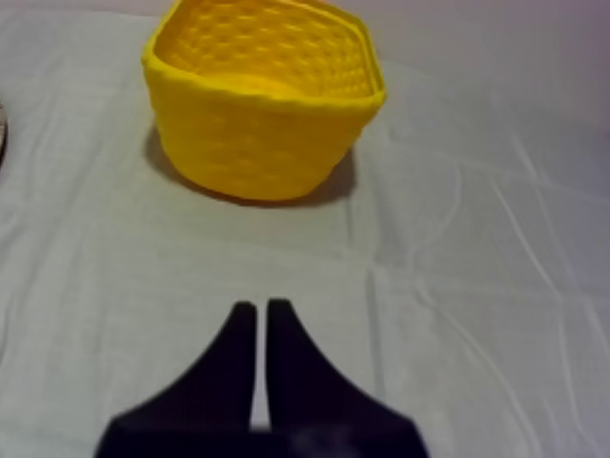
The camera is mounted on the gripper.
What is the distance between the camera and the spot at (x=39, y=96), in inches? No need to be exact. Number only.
16
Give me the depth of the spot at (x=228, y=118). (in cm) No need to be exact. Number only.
30
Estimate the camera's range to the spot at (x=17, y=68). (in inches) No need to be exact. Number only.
17
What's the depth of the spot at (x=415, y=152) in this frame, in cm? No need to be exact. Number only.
49
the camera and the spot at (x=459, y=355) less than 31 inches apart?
Yes
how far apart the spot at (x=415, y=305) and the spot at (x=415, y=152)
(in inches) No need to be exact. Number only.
8
